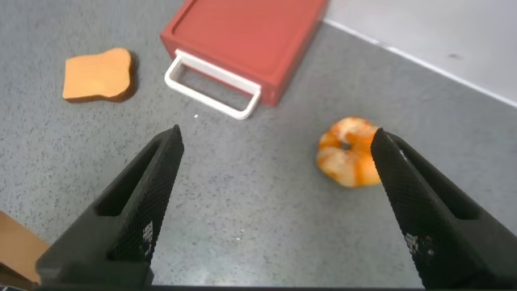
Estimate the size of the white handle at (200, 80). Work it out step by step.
True size ≈ 15.3 cm
Opposite edges: (169, 66), (255, 105)
Size in pixels = √((255 − 169)² + (105 − 66)²) = 94 px
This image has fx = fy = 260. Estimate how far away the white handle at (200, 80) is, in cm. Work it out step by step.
Depth = focal length × true size / size in pixels = 260 × 15.3 / 94 = 42.3 cm
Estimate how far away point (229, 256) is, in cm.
37.5
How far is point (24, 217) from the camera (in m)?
0.394
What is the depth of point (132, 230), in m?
0.077
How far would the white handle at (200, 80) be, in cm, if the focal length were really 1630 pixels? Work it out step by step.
Depth = focal length × true size / size in pixels = 1630 × 15.3 / 94 = 265.3 cm
